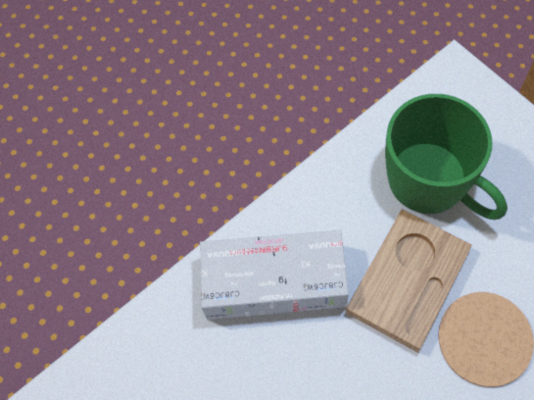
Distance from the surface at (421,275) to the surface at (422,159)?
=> 0.13 m.
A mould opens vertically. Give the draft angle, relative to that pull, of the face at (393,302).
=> 90°.
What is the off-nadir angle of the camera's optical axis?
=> 24°.
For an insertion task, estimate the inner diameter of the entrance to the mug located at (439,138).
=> 0.09 m.
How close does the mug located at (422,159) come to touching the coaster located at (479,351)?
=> 0.07 m.
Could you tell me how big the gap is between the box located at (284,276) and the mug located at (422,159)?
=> 0.07 m.
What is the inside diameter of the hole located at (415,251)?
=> 0.04 m.
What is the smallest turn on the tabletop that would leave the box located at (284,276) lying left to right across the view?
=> 4°.
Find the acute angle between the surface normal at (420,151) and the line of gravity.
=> 0°.
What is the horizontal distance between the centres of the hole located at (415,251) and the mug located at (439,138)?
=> 0.09 m.
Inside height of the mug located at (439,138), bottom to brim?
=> 0.08 m.
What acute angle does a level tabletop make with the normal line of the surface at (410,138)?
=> 9°.
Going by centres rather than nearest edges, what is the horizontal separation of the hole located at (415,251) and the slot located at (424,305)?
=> 0.05 m.
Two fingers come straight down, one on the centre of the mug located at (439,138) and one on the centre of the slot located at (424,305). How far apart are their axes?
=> 0.14 m.
